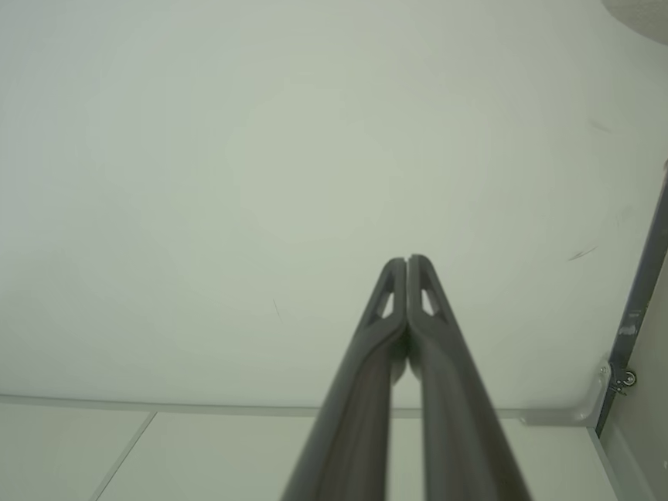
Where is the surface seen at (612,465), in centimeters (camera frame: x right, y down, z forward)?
(65.4, 50.5, 76.4)

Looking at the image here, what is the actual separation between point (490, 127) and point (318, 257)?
420mm

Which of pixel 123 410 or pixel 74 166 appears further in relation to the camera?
pixel 123 410

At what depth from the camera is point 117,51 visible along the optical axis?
71.5 centimetres

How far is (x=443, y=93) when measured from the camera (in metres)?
0.675

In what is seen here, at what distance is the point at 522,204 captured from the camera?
0.723 meters

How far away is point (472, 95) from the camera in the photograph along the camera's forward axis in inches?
26.35

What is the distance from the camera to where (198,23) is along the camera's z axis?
2.246 feet

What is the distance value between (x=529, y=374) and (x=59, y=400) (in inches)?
47.92

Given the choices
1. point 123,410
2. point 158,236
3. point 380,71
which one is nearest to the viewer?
point 380,71

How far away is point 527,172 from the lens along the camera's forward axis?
70.1 cm

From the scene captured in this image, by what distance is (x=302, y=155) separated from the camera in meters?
0.746

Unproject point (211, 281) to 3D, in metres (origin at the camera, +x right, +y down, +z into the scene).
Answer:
(-0.263, 0.070, 0.875)

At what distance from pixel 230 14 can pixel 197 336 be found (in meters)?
0.658

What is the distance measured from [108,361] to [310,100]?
797mm

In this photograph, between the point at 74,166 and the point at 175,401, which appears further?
the point at 175,401

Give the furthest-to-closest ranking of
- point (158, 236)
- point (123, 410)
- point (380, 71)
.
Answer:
1. point (123, 410)
2. point (158, 236)
3. point (380, 71)

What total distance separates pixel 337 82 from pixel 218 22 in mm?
208

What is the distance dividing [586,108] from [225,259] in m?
0.762

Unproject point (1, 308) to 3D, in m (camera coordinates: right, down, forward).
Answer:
(-0.740, 0.133, 0.932)

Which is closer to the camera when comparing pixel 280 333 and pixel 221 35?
pixel 221 35

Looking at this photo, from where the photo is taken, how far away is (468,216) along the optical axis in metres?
0.747

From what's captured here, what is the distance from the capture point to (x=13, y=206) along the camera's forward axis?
2.826 ft
